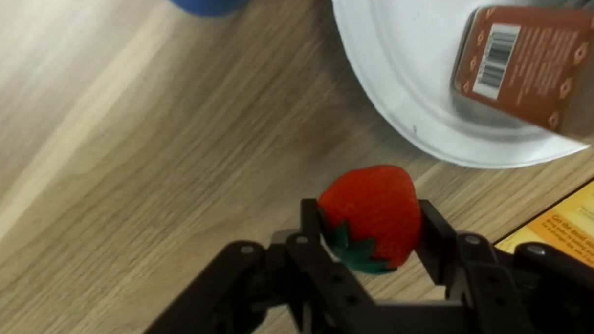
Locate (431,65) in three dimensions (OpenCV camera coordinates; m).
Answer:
(0.069, -0.052, 0.184)

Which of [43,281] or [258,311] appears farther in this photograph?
[43,281]

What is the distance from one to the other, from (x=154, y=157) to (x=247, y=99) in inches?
2.26

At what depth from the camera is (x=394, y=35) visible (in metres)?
0.170

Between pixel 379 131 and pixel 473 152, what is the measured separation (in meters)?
0.051

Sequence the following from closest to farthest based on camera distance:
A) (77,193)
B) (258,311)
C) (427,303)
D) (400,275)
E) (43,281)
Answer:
(427,303) < (258,311) < (77,193) < (43,281) < (400,275)

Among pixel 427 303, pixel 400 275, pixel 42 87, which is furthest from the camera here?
pixel 400 275

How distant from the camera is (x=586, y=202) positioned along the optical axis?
232 millimetres

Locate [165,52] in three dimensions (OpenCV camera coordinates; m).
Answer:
(-0.060, -0.052, 0.165)

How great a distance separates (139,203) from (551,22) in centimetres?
20.5

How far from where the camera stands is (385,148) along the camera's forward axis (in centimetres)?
20.6

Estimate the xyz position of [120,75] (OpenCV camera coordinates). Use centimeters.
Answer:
(-8.1, -4.2, 16.6)

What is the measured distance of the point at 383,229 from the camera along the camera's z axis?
138mm

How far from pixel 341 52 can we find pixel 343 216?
0.085 metres

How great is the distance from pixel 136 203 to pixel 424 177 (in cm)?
16.8

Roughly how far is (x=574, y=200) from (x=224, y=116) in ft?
0.767

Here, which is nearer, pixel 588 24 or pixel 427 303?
pixel 427 303

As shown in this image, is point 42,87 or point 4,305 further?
point 4,305

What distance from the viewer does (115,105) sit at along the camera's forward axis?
172mm

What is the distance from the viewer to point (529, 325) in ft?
0.251

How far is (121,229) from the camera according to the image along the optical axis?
202 mm

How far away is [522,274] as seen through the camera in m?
0.113

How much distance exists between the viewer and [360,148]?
20.3cm
